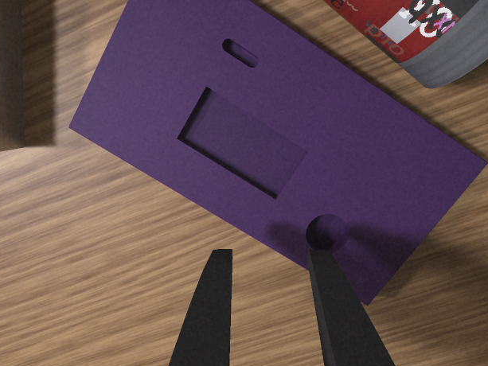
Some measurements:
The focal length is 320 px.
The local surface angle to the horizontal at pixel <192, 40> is 0°.
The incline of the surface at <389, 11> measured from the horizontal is 53°.
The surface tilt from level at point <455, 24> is 32°.
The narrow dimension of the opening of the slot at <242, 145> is 1.0 in.
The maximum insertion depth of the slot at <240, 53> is 0.2 in.
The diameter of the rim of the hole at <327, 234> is 0.7 in.
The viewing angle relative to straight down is 13°.
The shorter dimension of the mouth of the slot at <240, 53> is 0.2 in.
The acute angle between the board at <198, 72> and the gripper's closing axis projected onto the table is 32°.
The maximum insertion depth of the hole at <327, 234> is 0.3 in.
